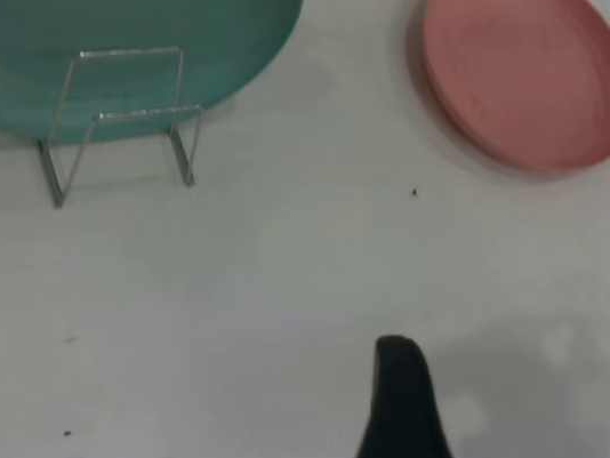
From where this photo was taken, how far away is the surface at <425, 41>?

~554 millimeters

Which has the larger depth value, the surface at <600, 419> or the surface at <198, 47>?

the surface at <600, 419>

distance from the surface at <425, 41> to the surface at <198, 47>?

~208 millimeters

How far is the surface at <329, 35> to the surface at <514, 416>?

~311 millimeters

Let me know the depth of the surface at <570, 435>.

~501 millimeters

What's the depth to the surface at <393, 109>?

~544 millimeters

i need the depth for the surface at <514, 416>

~490 millimeters

